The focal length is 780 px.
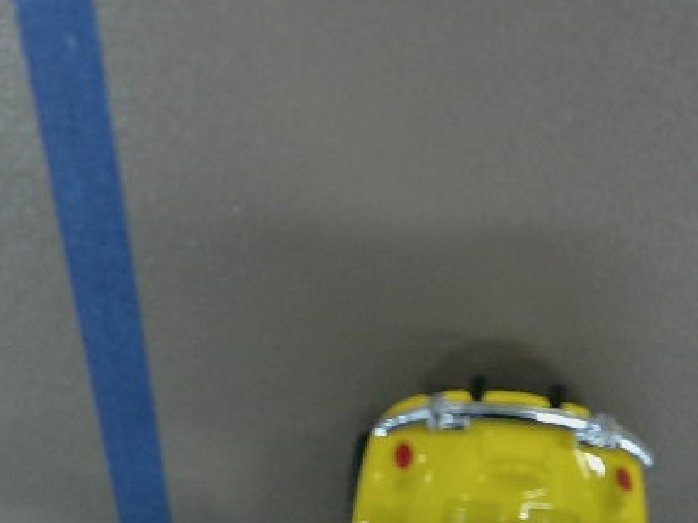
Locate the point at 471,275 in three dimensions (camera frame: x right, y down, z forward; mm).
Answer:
(18, 2, 117)

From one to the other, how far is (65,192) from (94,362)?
3.2 cm

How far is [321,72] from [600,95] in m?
0.036

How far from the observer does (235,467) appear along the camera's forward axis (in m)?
0.144

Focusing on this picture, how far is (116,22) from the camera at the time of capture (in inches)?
4.08

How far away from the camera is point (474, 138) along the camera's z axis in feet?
0.346

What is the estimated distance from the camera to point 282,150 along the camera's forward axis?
0.110 meters

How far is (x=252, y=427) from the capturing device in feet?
0.453

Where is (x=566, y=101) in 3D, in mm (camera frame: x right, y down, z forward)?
(28, -21, 101)

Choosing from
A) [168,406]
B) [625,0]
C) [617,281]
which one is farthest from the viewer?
[168,406]

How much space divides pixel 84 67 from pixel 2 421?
0.234 feet

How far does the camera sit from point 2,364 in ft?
0.450

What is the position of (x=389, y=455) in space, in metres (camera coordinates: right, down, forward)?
(0.006, 0.029, 0.115)

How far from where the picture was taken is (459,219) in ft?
0.368

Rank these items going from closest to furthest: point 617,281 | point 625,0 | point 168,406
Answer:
point 625,0 → point 617,281 → point 168,406

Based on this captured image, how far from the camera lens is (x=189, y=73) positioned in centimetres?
10.6

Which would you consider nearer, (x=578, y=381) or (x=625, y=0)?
(x=625, y=0)

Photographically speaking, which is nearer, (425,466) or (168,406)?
(425,466)

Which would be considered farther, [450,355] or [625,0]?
[450,355]

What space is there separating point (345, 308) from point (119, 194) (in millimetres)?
37

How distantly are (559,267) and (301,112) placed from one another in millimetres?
44

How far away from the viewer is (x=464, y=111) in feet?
0.340

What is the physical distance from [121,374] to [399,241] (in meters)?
0.055
